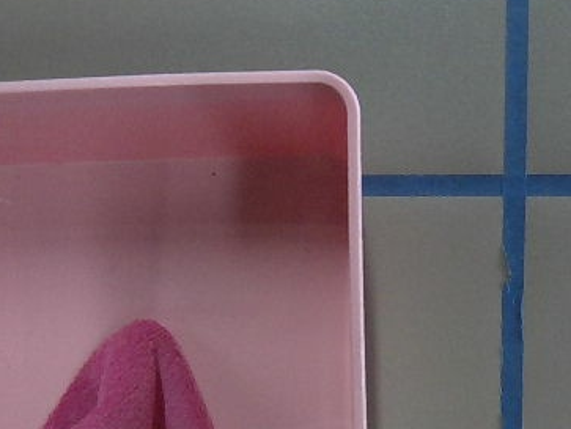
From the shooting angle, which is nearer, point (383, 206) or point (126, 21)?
point (383, 206)

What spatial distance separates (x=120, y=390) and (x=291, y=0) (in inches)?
7.79

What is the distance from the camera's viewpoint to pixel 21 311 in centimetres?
37.1

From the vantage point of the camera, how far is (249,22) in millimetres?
363

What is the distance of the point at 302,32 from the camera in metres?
0.36

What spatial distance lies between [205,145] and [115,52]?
7.6 cm

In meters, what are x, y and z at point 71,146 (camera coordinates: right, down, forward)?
(-0.096, -0.030, 0.342)

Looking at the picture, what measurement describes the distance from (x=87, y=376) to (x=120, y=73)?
148mm

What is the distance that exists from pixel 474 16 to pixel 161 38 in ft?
0.49

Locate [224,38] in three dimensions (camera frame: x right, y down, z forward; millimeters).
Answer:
(-29, -85, 364)

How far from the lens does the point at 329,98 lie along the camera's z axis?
26.2 cm

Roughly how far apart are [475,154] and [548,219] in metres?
0.04

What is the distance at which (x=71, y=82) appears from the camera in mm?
265

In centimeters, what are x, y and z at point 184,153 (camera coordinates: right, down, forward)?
(-4.7, -2.9, 35.4)

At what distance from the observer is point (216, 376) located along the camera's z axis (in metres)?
0.35

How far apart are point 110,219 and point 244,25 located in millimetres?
114

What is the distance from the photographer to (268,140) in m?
0.33

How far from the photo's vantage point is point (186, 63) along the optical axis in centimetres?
36.6

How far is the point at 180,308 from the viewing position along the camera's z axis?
1.172 feet

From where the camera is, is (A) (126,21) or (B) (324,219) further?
(A) (126,21)

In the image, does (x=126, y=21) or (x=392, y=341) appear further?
(x=126, y=21)
